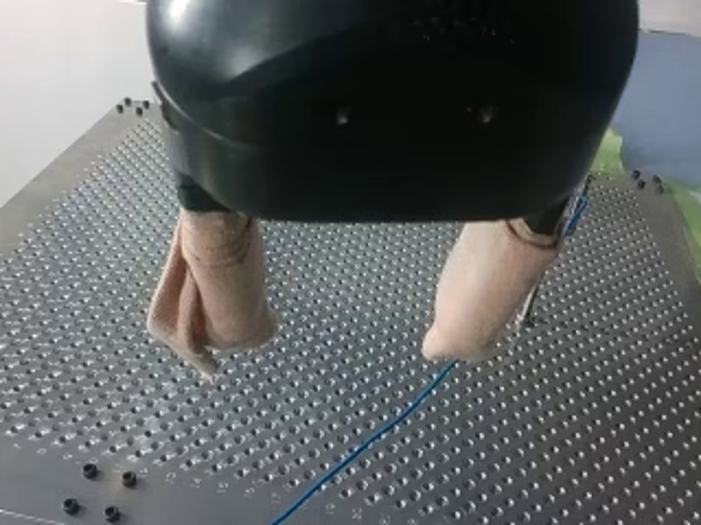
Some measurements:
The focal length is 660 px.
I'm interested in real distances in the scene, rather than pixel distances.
Question: Now find how far the spot at [625, 316] is from the spot at [132, 429]. No need to be exact.
Answer: 20 inches.

Question: Need depth of the spot at [121, 375] from the camera. No need to be exact.
Answer: 22 inches.

Question: Does the spot at [1, 324] lie farther from the camera than the spot at [642, 66]? Return a boolean.
Answer: False

Question: Distance of the spot at [677, 390] from the lens? No need to be exact.
Answer: 25 inches.

Question: What's the as-the-crow-flies distance from the spot at [590, 495] to the spot at [677, 390]? No need to be exact.
Answer: 7 inches.

Question: What distance is the spot at [625, 316] from the camera at? No need to be exact.
Answer: 28 inches.

